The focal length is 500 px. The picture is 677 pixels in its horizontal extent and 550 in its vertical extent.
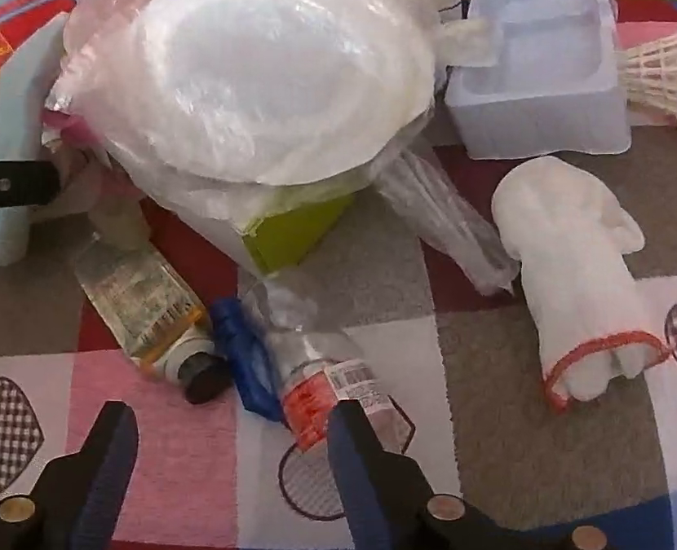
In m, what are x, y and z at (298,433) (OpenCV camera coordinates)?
(-0.011, 0.046, 0.142)

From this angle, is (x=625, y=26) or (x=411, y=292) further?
(x=625, y=26)

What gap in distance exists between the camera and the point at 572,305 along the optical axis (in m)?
0.14

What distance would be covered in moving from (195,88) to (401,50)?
2.86 inches

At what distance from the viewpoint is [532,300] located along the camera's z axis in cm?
15.4

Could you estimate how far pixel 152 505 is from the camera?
0.520 feet

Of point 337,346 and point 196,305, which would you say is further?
point 196,305

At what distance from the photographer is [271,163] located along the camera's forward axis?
158mm

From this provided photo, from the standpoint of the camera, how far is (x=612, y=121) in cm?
16.0

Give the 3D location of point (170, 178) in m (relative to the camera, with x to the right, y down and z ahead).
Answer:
(-0.058, -0.034, 0.166)

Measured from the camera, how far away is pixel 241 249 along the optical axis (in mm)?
176

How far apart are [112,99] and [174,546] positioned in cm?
16.1

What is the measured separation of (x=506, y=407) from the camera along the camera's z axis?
15.9 cm

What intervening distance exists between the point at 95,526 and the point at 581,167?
0.702 ft

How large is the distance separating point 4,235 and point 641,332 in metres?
0.27

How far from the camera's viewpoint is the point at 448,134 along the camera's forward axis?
217 millimetres

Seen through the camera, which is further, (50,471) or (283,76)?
(283,76)

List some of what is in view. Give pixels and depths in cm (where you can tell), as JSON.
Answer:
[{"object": "red cuff", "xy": [595, 343], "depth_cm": 13.2}, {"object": "green box", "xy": [300, 226], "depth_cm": 18.1}, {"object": "dark cap", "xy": [205, 378], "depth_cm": 16.6}, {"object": "white foam tray", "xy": [536, 80]}, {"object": "shuttlecock", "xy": [674, 72]}, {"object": "red label", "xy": [316, 381], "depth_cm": 14.5}]
